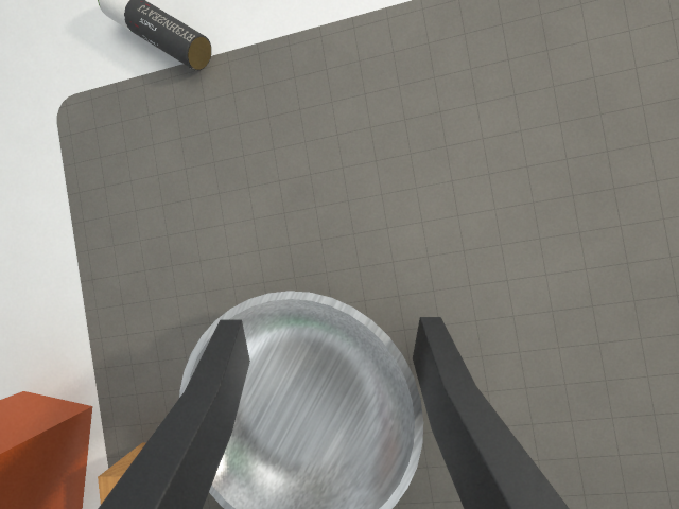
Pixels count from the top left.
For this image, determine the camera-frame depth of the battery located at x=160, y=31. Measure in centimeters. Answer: 13.6
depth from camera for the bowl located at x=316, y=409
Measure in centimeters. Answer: 13.7
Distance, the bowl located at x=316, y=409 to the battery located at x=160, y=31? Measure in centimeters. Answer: 16.9
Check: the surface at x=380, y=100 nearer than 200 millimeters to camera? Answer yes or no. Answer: Yes
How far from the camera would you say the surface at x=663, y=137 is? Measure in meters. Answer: 0.120
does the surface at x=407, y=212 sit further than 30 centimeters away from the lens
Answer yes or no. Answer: No
